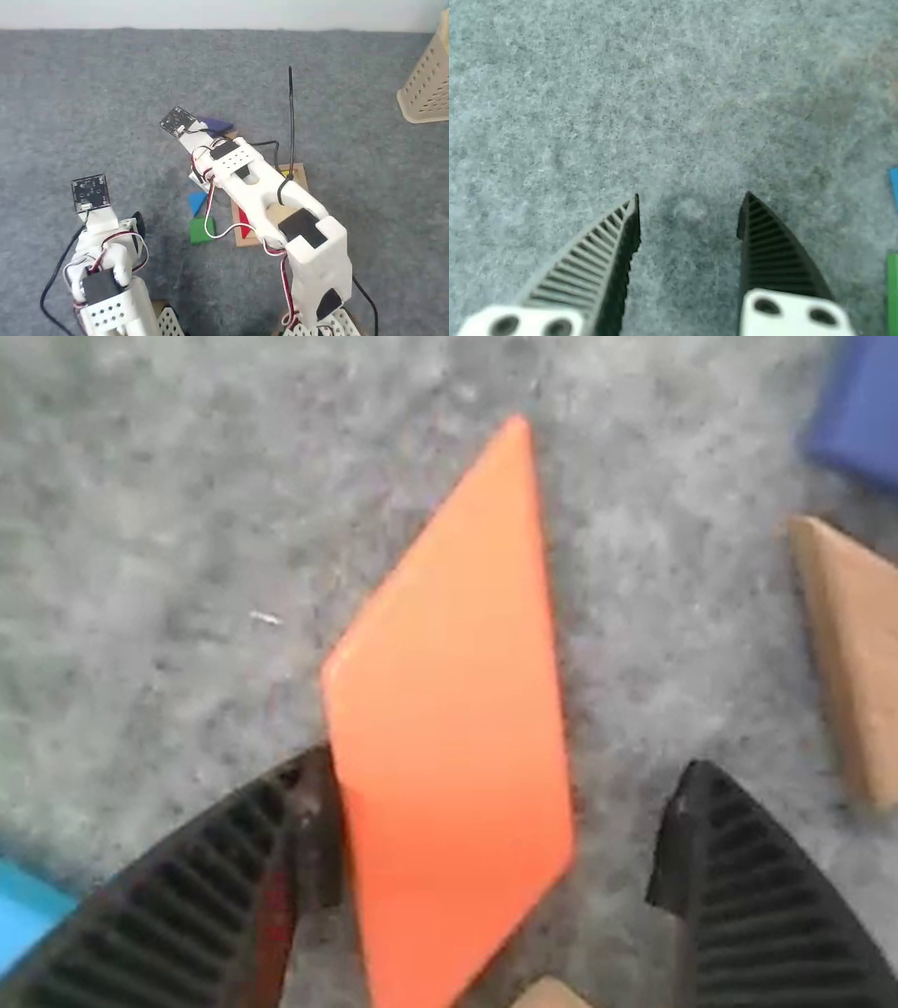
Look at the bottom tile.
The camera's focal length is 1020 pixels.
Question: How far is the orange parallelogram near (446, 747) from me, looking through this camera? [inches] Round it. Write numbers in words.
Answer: Five inches

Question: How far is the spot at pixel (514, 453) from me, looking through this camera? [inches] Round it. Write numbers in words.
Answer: Five inches

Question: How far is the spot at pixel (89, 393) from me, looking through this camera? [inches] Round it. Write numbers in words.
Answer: Five inches

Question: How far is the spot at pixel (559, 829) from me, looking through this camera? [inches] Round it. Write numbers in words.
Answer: Five inches

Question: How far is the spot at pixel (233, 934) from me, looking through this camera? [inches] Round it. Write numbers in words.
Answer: Four inches

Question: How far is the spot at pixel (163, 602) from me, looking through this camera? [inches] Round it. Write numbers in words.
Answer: Five inches

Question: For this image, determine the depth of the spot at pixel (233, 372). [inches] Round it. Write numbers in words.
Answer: Five inches

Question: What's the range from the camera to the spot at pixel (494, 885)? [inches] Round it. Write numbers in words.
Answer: Five inches

